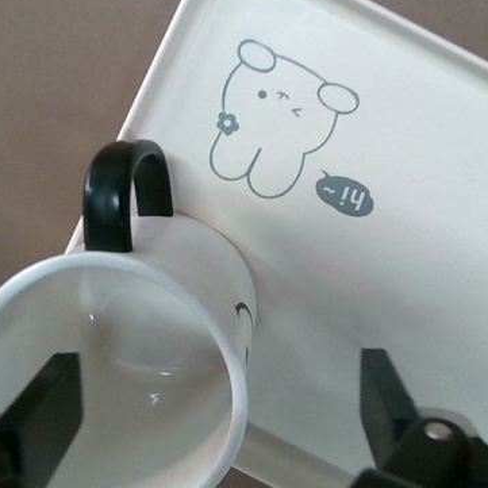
Keeping the gripper fixed, to line up with it the black handle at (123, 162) would have to be pushed in this view to the right.
The cup is out of line with the gripper, and to fix that it must be moved in the image to the right.
The way the black handle must go, vertically in the frame, to land at the cup is down.
